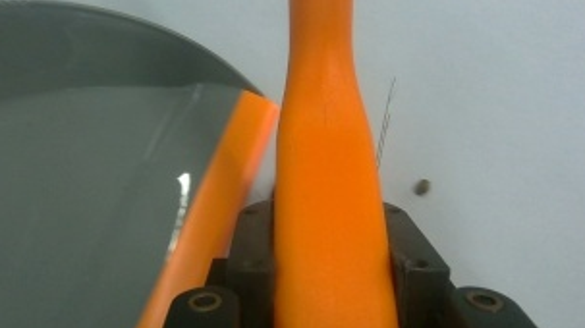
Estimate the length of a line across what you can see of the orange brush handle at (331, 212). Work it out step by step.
Real span ≈ 2.3 cm
Opposite edges: (275, 212), (383, 212)
Apparent span = 383 − 275 = 108 px
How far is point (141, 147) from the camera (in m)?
0.169
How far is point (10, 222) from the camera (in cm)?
15.3
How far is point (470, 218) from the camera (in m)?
0.161
